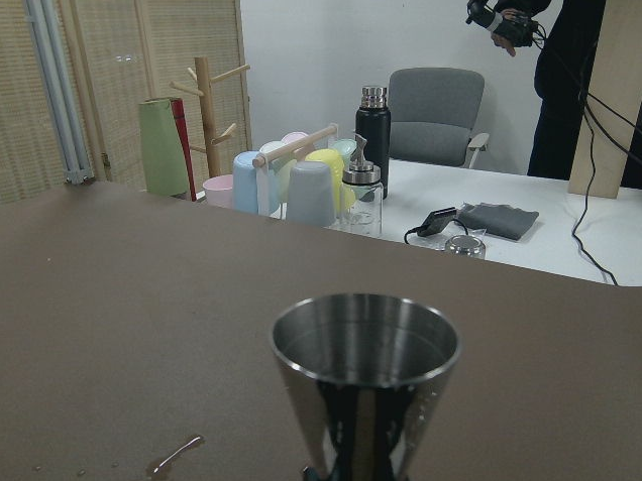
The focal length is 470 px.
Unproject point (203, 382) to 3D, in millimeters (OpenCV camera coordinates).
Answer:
(-88, 107, 351)

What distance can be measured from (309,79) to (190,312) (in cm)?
238.9

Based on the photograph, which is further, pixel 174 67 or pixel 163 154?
pixel 174 67

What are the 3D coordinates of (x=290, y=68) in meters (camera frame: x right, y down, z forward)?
(-0.173, -0.973, 2.651)

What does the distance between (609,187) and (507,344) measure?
0.757m

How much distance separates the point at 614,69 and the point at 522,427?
848 mm

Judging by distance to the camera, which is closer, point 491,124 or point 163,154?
point 163,154

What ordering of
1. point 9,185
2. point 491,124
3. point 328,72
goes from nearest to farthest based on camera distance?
point 9,185
point 491,124
point 328,72

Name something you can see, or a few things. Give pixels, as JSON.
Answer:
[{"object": "jigger", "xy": [364, 382]}]

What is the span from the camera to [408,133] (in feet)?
7.481

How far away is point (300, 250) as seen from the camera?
54.9 cm

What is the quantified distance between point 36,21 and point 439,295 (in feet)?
2.209

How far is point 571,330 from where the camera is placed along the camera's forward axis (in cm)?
40.0

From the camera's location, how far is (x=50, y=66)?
696mm

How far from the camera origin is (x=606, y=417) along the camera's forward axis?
31.2 centimetres

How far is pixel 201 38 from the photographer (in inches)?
67.95

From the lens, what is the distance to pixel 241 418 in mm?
319

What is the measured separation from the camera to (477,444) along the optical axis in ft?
0.970
